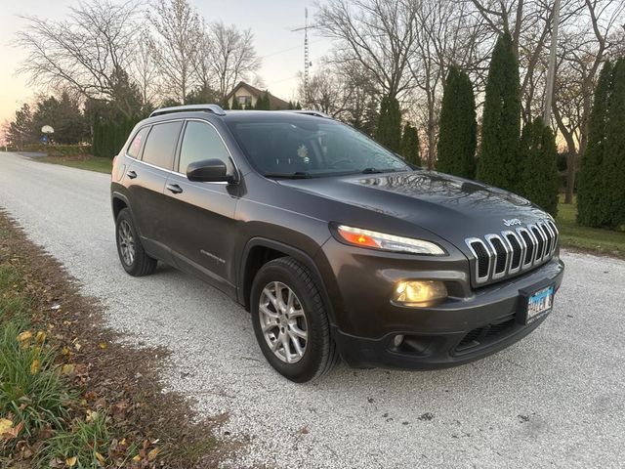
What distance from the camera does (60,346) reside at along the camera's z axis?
3506 millimetres

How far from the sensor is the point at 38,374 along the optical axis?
2840 millimetres

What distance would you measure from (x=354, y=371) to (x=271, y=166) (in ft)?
5.21

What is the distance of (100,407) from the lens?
2705 millimetres

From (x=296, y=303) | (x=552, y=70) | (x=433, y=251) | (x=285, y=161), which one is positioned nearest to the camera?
(x=433, y=251)

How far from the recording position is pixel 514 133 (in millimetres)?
11961

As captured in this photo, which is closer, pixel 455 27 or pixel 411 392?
pixel 411 392

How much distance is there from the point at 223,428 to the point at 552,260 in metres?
2.41

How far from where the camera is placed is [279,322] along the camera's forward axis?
10.1 ft

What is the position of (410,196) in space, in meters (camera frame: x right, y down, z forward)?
(0.61, -0.24, 2.88)

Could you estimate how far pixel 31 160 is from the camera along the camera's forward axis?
127 ft

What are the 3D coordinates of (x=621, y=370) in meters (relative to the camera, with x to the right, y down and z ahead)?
(2.13, 0.94, 3.17)

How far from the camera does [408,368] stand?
8.34 feet

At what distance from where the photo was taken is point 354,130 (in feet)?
15.2

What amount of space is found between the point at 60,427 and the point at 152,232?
2405mm

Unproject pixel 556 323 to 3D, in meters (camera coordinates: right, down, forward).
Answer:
(2.09, 0.77, 3.94)

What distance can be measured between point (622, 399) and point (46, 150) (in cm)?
6370

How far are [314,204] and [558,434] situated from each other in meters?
1.87

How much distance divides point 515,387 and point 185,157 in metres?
3.19

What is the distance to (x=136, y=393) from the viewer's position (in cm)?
292

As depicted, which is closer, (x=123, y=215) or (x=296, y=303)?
(x=296, y=303)

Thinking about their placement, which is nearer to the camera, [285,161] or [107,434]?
[107,434]

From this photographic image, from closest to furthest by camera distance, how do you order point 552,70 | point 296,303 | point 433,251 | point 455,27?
point 433,251 < point 296,303 < point 552,70 < point 455,27
